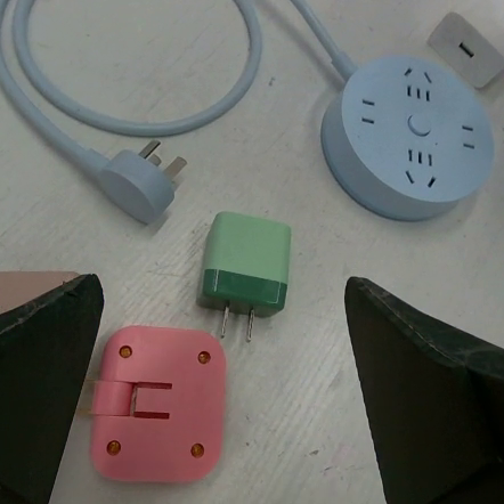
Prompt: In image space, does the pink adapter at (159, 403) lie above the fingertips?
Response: no

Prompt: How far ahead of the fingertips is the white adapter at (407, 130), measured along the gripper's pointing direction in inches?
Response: 5.2 in

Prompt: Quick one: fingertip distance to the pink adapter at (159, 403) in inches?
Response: 3.2 in

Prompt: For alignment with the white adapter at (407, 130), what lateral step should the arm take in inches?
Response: right by 4.1 in

